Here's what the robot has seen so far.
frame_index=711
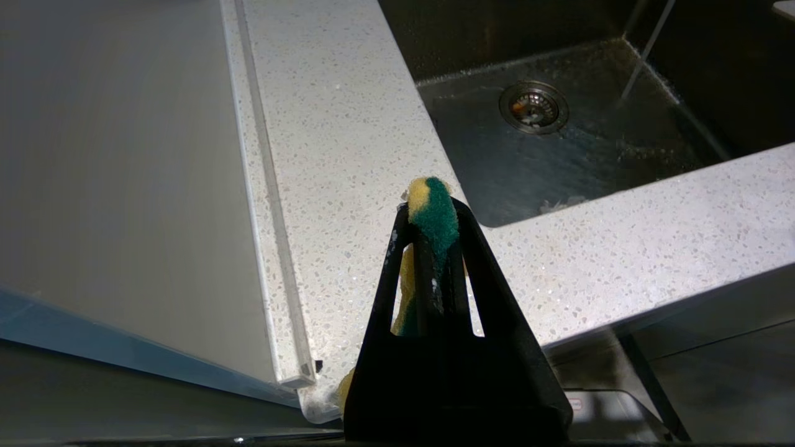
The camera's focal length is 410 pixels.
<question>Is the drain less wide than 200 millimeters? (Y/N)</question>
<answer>Y</answer>
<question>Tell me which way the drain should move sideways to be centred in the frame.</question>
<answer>left</answer>
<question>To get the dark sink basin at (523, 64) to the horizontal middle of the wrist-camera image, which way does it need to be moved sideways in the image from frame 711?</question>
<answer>left</answer>
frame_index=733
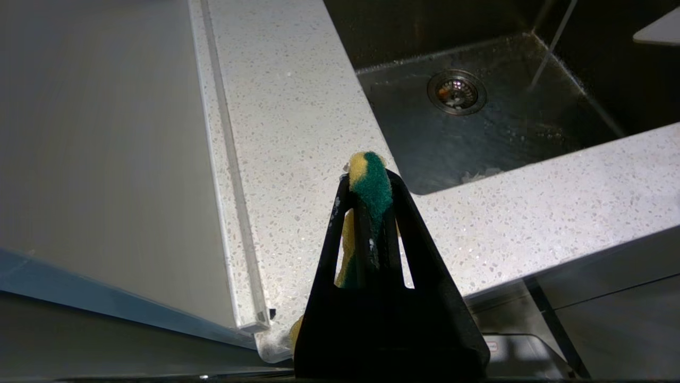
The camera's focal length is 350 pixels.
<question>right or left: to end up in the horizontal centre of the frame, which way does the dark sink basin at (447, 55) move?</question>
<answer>left</answer>
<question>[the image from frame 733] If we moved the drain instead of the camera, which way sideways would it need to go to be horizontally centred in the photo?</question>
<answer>left</answer>
